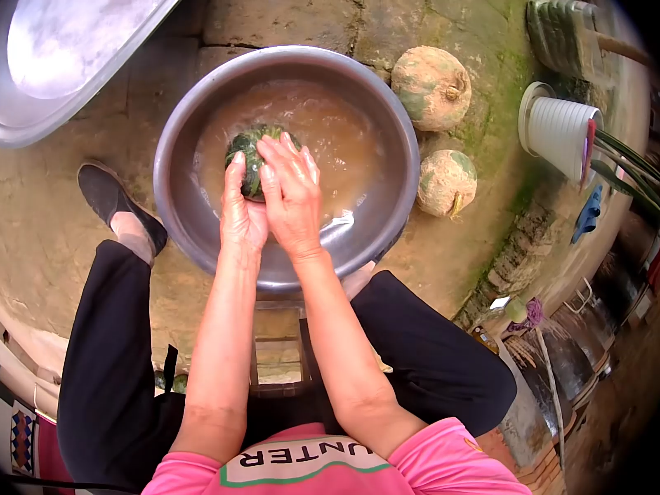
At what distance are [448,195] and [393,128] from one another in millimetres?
187

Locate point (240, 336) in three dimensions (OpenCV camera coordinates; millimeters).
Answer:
(-107, 110, 282)

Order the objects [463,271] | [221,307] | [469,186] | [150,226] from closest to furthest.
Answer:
[221,307], [150,226], [469,186], [463,271]

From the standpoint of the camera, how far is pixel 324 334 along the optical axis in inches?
12.25

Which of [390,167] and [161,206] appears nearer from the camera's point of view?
[161,206]

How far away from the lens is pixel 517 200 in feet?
2.057

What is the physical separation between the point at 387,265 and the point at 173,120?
0.558 metres

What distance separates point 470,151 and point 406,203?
0.869 feet

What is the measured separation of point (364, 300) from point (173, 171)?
0.364 m

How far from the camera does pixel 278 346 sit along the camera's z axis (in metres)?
0.760

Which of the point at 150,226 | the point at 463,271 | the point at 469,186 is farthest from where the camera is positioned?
the point at 463,271

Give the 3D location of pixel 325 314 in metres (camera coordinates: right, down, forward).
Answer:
(-0.005, 0.083, 0.310)

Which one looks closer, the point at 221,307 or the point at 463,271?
the point at 221,307

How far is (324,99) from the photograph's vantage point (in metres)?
0.334

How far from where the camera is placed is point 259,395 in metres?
0.416

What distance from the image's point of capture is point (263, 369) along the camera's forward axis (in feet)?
2.706

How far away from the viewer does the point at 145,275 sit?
0.307m

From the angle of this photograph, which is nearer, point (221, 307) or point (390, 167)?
point (221, 307)

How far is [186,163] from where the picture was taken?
0.314 m

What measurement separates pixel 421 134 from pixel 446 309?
2.296ft

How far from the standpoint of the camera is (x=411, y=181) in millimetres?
371

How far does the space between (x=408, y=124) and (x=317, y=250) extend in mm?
214

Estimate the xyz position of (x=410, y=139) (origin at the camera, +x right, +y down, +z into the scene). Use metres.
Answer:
(0.117, -0.152, 0.324)
